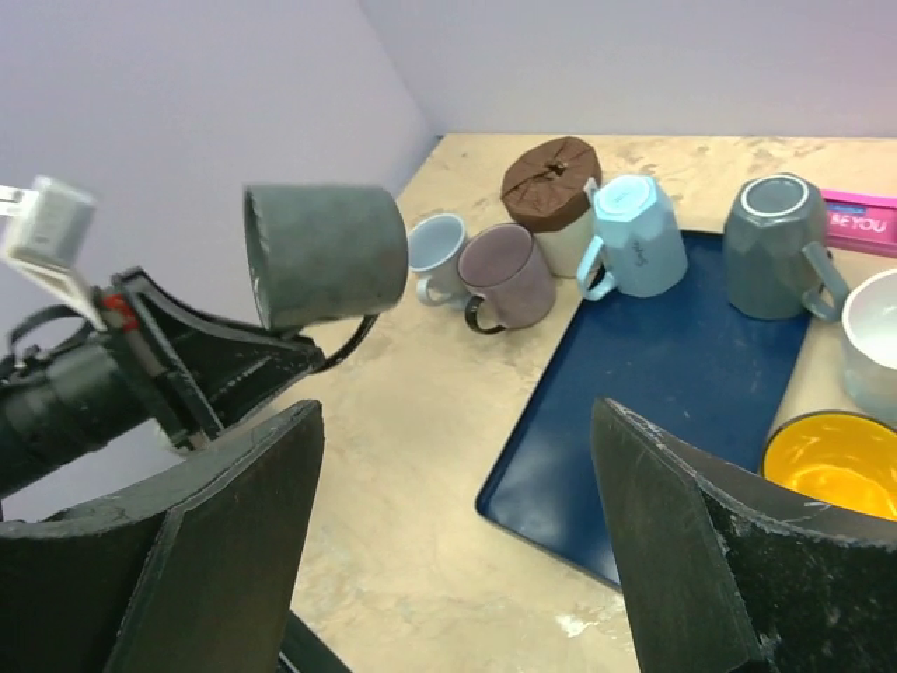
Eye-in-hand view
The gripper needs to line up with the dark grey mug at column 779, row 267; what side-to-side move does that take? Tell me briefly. 263 mm right, roughly.
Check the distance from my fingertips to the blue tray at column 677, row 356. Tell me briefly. The fingertips are 430 mm from the blue tray.
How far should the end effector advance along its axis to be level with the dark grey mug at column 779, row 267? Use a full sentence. The dark grey mug at column 779, row 267 is 254 mm ahead.
